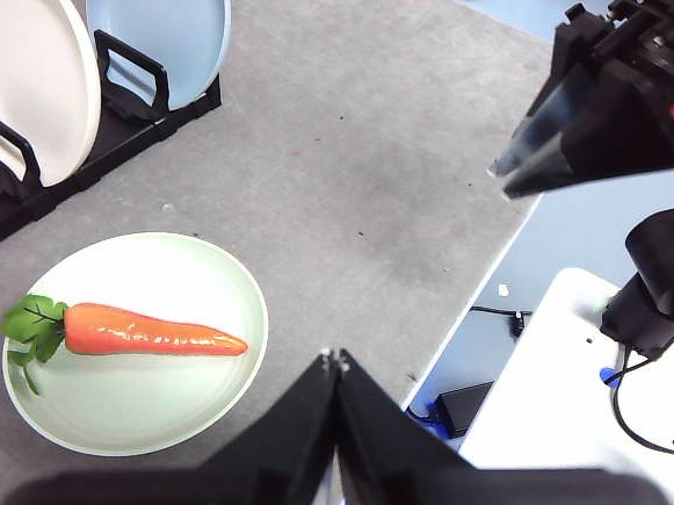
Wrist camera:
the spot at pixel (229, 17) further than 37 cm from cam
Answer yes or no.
yes
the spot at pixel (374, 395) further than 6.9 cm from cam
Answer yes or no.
yes
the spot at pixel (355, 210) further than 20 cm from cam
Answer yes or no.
yes
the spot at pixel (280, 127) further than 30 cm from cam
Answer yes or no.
yes
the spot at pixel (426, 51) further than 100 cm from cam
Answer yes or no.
no
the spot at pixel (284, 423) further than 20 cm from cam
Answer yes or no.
no
